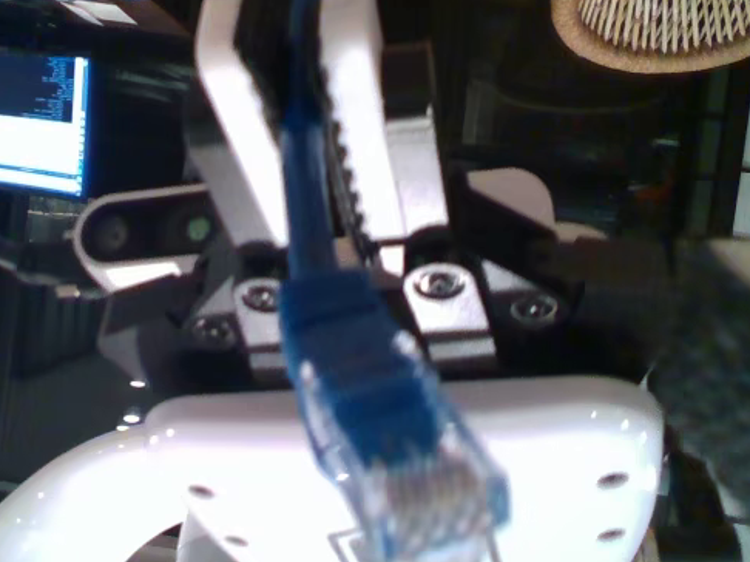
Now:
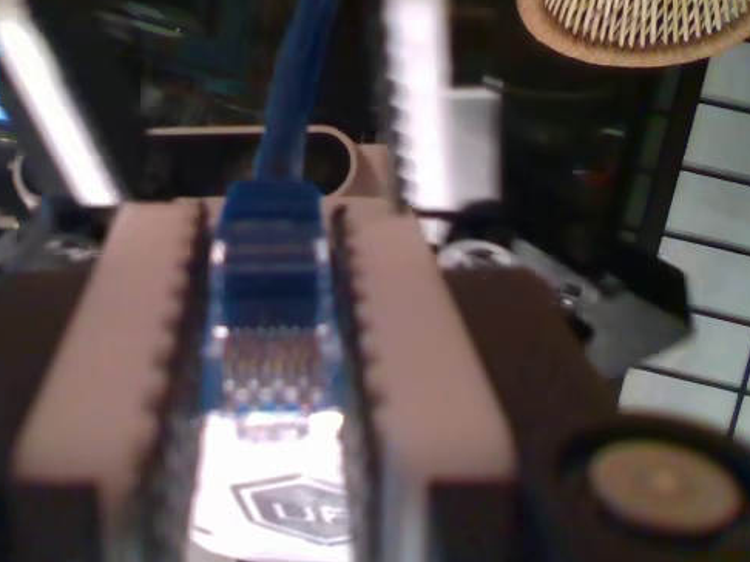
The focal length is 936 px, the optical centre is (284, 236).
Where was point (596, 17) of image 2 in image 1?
[636, 26]
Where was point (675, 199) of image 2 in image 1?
[739, 203]
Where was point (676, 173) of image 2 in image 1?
[737, 176]
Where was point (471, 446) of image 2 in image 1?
moved
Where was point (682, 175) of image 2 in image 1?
[744, 177]
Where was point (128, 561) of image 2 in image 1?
on the gripper
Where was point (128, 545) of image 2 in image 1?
on the gripper
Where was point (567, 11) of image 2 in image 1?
[605, 23]
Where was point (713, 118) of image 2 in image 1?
out of view
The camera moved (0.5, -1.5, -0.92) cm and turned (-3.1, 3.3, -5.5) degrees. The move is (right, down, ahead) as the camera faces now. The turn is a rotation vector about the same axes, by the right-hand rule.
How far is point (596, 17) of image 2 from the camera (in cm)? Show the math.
Same point in image 1: (636, 26)
Lens distortion: small
Without the rotation = (636, 26) rotated by (3.1, -3.3, 5.5) degrees = (600, 9)
Parallax in y = 9 - 17 = -8 px, too small to triangulate
Estimated depth ~ 211.4 cm
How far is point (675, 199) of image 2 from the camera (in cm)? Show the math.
Same point in image 1: (739, 203)
Lens distortion: small
Without the rotation = (739, 203) rotated by (3.1, -3.3, 5.5) degrees = (678, 194)
Parallax in y = 194 - 199 = -5 px, too small to triangulate
Estimated depth ~ 233.5 cm
